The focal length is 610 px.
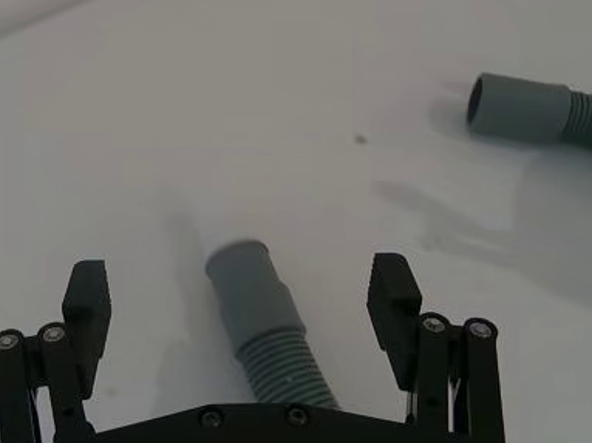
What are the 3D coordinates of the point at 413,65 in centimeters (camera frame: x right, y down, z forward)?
(6.5, -8.8, 35.1)

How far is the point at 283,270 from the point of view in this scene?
26.0 centimetres

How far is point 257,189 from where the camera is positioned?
0.938 feet

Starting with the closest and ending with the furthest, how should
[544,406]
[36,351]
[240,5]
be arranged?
[36,351]
[544,406]
[240,5]

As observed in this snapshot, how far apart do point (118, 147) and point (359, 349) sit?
0.491 feet

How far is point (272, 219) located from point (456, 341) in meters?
0.137

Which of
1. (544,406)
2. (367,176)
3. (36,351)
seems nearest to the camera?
(36,351)

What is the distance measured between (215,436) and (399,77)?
0.273 meters

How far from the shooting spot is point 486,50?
0.367 metres

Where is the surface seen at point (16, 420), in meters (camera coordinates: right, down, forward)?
(-0.058, 0.042, 0.121)

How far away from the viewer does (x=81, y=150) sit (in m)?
0.288

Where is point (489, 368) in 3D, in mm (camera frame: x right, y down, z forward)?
(43, 33, 142)

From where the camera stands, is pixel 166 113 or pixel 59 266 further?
pixel 166 113

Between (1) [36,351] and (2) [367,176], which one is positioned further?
(2) [367,176]

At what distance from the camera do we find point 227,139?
0.302 metres

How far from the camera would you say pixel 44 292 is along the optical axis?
241 mm

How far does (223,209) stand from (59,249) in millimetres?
75

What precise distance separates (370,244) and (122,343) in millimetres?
114

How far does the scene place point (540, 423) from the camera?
234mm

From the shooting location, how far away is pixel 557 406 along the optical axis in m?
0.239

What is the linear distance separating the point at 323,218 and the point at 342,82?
9.5cm

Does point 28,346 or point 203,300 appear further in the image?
point 203,300

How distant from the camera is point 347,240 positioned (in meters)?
0.274
